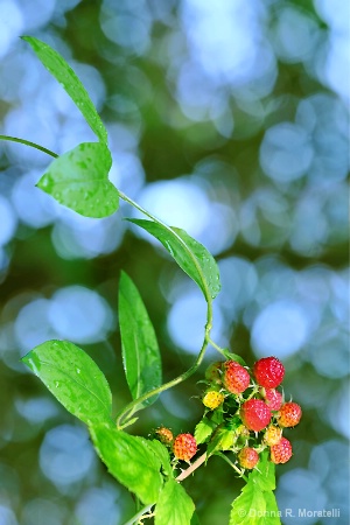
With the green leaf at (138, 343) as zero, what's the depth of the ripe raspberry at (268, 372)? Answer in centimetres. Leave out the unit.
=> -6.2
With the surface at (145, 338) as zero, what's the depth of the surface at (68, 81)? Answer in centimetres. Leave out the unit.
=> -9.5
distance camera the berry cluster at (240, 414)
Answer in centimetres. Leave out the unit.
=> 39.0
